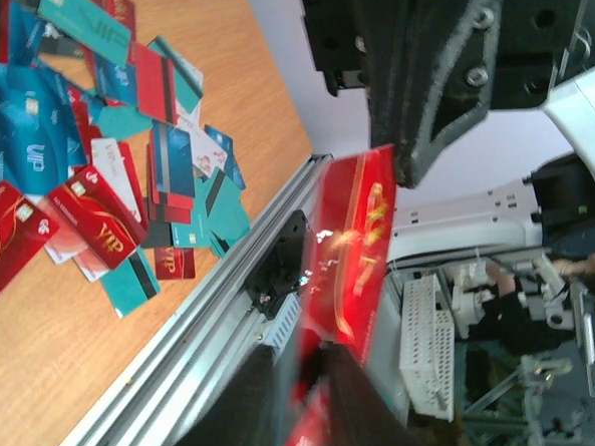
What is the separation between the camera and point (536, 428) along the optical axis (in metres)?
2.907

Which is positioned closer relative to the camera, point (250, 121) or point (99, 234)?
point (99, 234)

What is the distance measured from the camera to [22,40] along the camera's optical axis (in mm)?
326

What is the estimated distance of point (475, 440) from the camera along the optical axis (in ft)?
9.579

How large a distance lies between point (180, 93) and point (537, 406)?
3679mm

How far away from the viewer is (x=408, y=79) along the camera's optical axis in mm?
109

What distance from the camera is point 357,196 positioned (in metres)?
0.087

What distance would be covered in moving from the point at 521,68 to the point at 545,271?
2.562ft

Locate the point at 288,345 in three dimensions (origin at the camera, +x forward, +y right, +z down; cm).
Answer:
(56.7, -1.3, 17.7)

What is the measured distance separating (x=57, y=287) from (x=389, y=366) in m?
0.723

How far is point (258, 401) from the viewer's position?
0.217ft

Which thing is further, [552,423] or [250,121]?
[552,423]

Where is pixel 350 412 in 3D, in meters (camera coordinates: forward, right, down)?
(0.062, 0.008, 0.030)

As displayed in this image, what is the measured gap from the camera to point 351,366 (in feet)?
0.256

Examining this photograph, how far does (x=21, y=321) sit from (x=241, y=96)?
42.0cm

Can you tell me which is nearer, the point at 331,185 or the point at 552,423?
the point at 331,185

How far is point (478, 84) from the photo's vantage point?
0.468 ft

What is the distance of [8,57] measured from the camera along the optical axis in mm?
315

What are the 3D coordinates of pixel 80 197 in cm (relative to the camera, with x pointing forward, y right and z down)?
(34.1, -18.9, -2.2)

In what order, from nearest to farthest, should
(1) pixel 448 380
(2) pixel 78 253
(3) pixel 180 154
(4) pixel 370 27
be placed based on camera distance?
(4) pixel 370 27 → (2) pixel 78 253 → (3) pixel 180 154 → (1) pixel 448 380

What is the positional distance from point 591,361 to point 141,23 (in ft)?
2.766

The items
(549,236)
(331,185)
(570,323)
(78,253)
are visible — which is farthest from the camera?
(570,323)

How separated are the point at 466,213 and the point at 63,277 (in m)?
0.405
